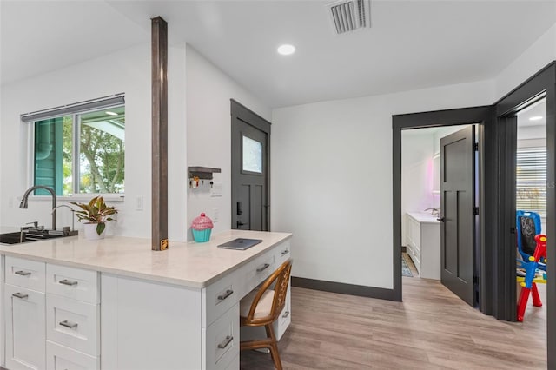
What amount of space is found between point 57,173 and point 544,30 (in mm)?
4447

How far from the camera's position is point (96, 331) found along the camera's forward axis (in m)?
1.36

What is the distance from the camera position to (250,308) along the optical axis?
1.62 m

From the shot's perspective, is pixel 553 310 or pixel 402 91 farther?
pixel 402 91

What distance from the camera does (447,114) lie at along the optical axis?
112 inches

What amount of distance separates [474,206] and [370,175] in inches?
44.5

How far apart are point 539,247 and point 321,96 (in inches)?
109

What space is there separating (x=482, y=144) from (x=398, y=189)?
94 centimetres

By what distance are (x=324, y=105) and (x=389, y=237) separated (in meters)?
1.84

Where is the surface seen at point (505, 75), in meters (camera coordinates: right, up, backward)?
(2.17, 1.05, -2.47)

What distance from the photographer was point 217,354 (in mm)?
1255

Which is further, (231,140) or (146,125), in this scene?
(231,140)

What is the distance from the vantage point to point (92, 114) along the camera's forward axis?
250 cm

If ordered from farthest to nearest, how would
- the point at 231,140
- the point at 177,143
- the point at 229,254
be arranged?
1. the point at 231,140
2. the point at 177,143
3. the point at 229,254

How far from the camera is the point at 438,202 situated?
16.3ft

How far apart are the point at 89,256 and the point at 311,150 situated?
264 cm

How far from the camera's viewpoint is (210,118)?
2.30 m

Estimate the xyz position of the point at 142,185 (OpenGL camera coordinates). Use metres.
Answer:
(-1.13, 0.00, -2.15)

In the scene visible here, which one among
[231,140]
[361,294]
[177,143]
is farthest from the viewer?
[361,294]

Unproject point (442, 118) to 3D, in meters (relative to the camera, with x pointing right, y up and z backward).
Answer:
(1.83, 0.74, -2.88)

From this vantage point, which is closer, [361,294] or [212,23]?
[212,23]

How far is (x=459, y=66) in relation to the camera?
2.42m

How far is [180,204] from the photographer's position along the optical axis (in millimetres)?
2000
